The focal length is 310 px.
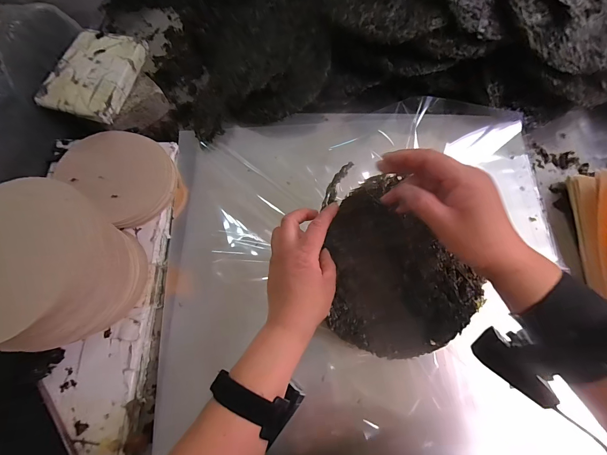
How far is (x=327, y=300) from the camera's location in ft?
1.045

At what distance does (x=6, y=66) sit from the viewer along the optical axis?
398mm

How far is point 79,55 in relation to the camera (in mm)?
447

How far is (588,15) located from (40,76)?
77.0 centimetres

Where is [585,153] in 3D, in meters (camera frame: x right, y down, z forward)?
(0.476, -0.125, 0.522)

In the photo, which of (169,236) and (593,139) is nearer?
(169,236)

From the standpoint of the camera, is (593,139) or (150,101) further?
(593,139)

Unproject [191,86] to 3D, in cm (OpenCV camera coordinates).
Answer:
(-19.4, -24.3, 53.4)

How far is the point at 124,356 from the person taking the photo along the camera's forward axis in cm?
37.2

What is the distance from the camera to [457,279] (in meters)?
0.346

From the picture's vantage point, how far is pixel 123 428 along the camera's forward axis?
35.0cm

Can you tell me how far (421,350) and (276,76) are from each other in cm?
41.7

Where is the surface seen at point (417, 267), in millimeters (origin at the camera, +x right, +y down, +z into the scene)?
(131, 46, 354)

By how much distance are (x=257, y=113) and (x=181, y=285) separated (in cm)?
28.0

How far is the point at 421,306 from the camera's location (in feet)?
1.122

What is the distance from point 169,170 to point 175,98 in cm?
15.9

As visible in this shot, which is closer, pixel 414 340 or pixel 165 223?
pixel 414 340

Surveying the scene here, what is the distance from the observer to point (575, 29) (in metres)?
0.420

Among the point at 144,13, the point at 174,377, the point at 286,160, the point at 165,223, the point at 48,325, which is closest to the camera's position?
the point at 48,325

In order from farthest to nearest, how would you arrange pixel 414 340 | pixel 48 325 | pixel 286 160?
pixel 286 160 → pixel 414 340 → pixel 48 325

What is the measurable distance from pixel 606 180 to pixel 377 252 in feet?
1.136

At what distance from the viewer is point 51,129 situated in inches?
17.83

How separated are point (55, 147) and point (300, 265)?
0.424m
